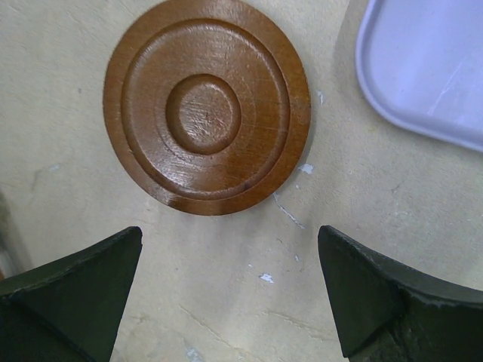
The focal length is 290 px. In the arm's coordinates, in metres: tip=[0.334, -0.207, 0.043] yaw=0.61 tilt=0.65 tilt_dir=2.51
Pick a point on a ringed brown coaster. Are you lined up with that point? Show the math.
Ringed brown coaster: pixel (207, 98)
Where the gripper would land if lowered vertically: (240, 217)
Offset right in the picture: about -0.016 m
Offset up in the picture: about 0.066 m
Picture right, in the arm's axes = (cos(yaw), sin(yaw)) = (cos(0.61), sin(0.61)) = (0.820, 0.573)
Picture up, in the arm's axes = (-sin(yaw), cos(yaw)) = (-0.573, 0.820)
Move = offset right * picture right + offset up * picture up = -0.016 * (0.820, 0.573) + 0.066 * (-0.573, 0.820) = (-0.051, 0.045) m
Goal = tip + move = (0.334, -0.207) + (-0.051, 0.045) = (0.283, -0.162) m
Length of the move = sqrt((-0.051)^2 + 0.045^2) = 0.068 m
Lined up (within 0.02 m)? 0.068 >= 0.02, so no
